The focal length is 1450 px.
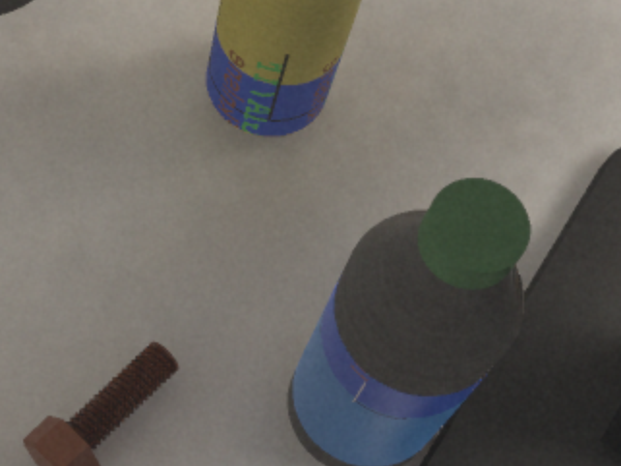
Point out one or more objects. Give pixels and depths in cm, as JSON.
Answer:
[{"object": "bottle", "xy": [411, 329], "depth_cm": 45.2}, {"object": "bolt", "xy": [97, 420], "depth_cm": 54.4}]

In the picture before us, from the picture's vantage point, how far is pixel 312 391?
0.532m

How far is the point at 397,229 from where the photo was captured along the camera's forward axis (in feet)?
1.512

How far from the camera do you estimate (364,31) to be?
0.656 metres

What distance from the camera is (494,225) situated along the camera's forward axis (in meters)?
0.428

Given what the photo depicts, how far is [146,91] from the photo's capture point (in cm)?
62.7

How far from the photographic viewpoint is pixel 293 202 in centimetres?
61.7
